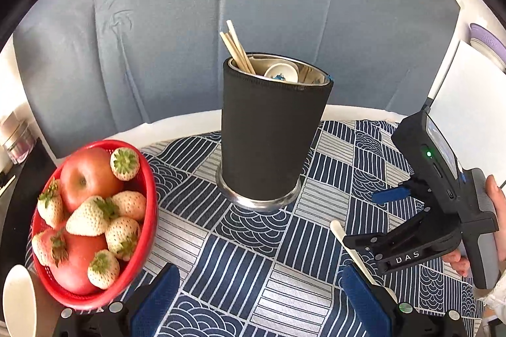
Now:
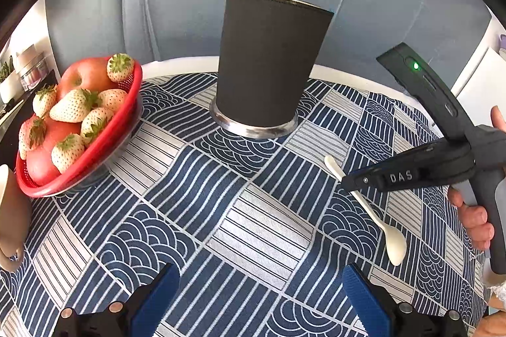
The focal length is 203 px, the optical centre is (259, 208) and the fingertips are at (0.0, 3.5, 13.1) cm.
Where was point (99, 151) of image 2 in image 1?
[137, 264]
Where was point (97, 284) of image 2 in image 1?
out of view
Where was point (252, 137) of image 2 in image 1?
[264, 210]
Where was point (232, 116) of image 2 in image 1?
[243, 194]
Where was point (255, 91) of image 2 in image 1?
[265, 174]
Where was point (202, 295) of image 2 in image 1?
out of view
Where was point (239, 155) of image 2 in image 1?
[258, 233]
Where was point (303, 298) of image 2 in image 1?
out of view
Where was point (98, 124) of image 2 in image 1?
[127, 240]
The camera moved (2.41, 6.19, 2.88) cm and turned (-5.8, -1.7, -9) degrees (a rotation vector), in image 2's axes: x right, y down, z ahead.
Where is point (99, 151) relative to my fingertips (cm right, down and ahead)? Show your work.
In image 1: (137, 264)
Lens distortion: too large to triangulate
Depth ≈ 11.4 cm
Right of the camera ≈ -12.2 cm
Down from the camera ≈ -4.3 cm
From the fingertips = (right, down, depth) - fingertips = (-12.2, -4.3, 11.4) - (0.0, 3.5, 13.1) = (-12.2, -7.8, -1.7) cm
Would closing now pinch that exact spot? no
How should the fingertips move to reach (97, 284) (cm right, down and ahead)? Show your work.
In image 1: out of view, so can't triangulate
Depth ≈ 12.4 cm
Right of the camera ≈ -14.1 cm
Down from the camera ≈ 6.6 cm
From the fingertips = (right, down, depth) - fingertips = (-14.1, 6.6, 12.4) - (0.0, 3.5, 13.1) = (-14.1, 3.1, -0.7) cm
Would closing now pinch that exact spot? no
